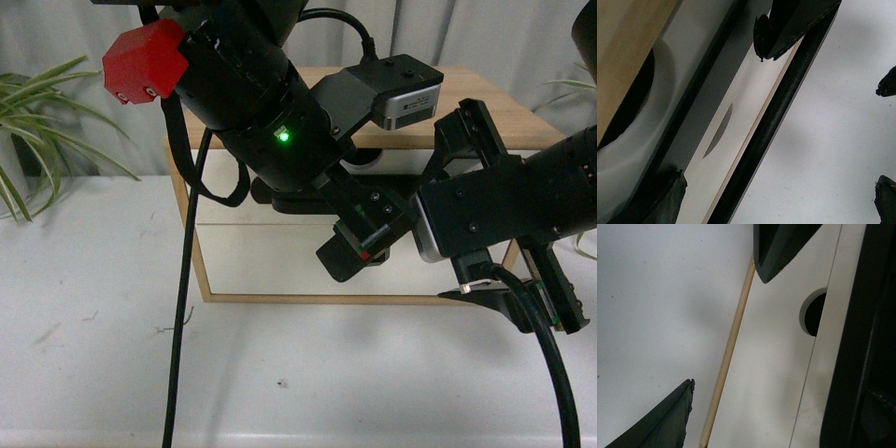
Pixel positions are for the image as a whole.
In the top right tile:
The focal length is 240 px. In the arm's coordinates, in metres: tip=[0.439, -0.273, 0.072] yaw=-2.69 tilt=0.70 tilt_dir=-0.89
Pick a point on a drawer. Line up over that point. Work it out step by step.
Drawer: at (692, 29)
Spot straight below the gripper: (788, 166)
Gap right in the picture ~ -0.023 m
Gap up in the picture ~ 0.046 m
Picture right, in the arm's axes = (cos(yaw), sin(yaw)) = (cos(-2.69), sin(-2.69)) = (-0.900, -0.436)
Picture up, in the arm's axes = (-sin(yaw), cos(yaw)) = (0.436, -0.900)
Move = gap right * picture right + gap up * picture up = -0.023 * (-0.900, -0.436) + 0.046 * (0.436, -0.900) = (0.041, -0.031) m
Goal = tip + move = (0.439, -0.273) + (0.041, -0.031) = (0.480, -0.304) m
Distance to move = sqrt(0.041**2 + (-0.031)**2) = 0.051 m
Lined up before the move (within 0.02 m)? 0.051 >= 0.02, so no
